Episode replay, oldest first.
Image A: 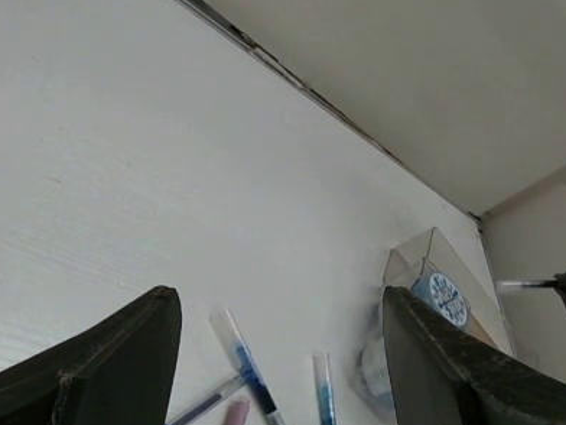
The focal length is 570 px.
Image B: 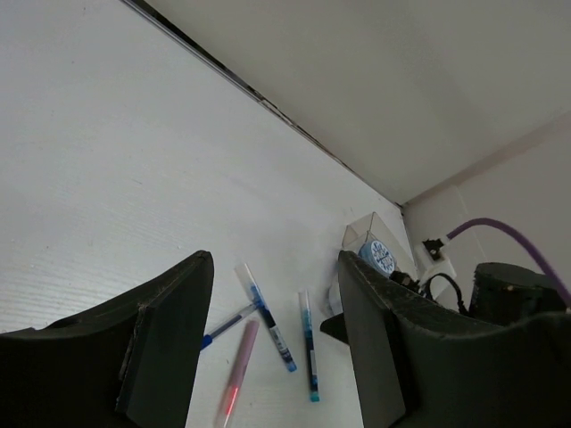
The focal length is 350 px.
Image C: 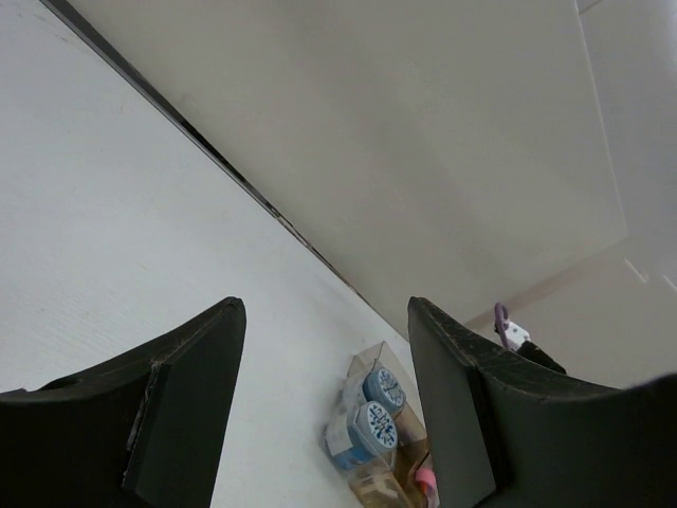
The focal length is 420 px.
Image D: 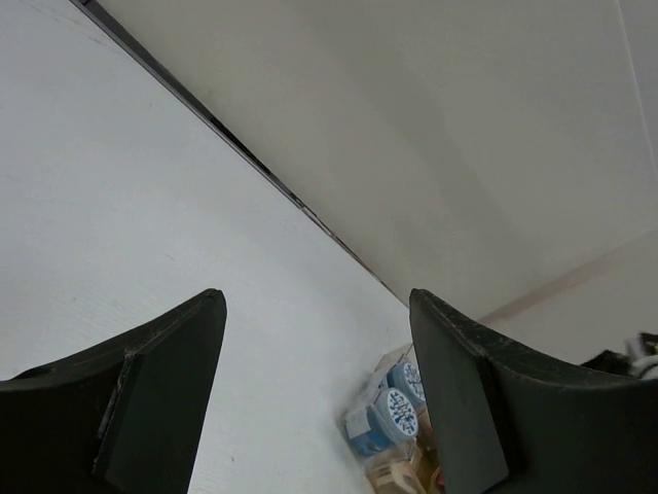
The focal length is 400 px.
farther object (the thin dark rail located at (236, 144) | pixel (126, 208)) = The thin dark rail located at (236, 144).
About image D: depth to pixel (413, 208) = 0.78 m.
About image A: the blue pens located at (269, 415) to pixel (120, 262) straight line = 0.15 m.
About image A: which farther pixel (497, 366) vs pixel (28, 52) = Pixel (28, 52).
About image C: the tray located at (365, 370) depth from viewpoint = 0.62 m.
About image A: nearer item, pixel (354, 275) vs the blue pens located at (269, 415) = The blue pens located at (269, 415).
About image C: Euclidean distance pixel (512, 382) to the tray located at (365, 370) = 0.57 m.
